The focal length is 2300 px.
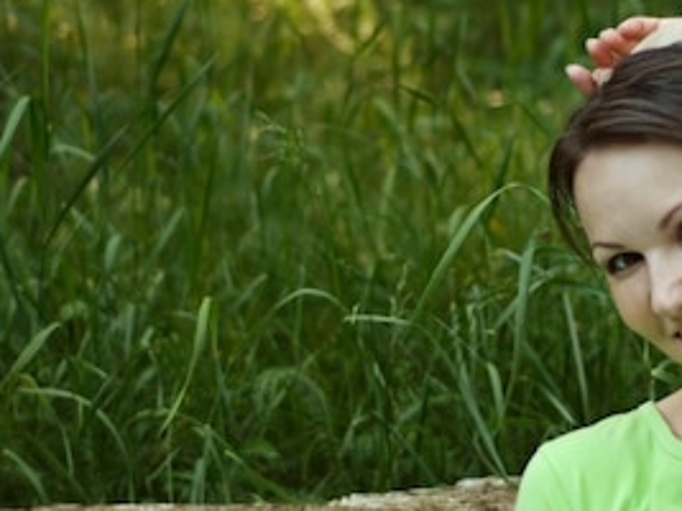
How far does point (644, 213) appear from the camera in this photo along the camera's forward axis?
2.31 m

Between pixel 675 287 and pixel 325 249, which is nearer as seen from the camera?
pixel 675 287

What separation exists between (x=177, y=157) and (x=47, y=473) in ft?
3.23

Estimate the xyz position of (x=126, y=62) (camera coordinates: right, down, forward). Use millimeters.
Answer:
(-470, -422, 5089)

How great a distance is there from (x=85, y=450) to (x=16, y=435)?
0.37 ft

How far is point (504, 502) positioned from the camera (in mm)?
2942

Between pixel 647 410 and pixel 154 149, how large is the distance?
185cm

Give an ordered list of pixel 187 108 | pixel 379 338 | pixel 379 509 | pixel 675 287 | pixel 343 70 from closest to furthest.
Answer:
pixel 675 287 → pixel 379 509 → pixel 379 338 → pixel 187 108 → pixel 343 70

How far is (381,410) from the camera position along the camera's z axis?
3.35 meters

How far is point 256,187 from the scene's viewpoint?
417cm

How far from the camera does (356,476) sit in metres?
3.38

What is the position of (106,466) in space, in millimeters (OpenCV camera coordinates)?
(-344, 309, 3375)

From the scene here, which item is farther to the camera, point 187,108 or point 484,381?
point 187,108

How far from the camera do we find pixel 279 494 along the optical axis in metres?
3.28

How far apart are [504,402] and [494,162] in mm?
1004

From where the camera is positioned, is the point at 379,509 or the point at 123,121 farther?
the point at 123,121

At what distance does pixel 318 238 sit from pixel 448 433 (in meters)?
0.60

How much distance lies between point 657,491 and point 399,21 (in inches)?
97.7

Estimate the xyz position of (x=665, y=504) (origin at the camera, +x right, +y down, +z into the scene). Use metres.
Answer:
(0.34, 0.26, 2.40)

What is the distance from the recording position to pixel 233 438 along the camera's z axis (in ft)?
11.2

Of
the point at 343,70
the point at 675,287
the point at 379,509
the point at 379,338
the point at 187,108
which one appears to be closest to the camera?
the point at 675,287

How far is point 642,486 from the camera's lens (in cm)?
243

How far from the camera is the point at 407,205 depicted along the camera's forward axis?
4.00m
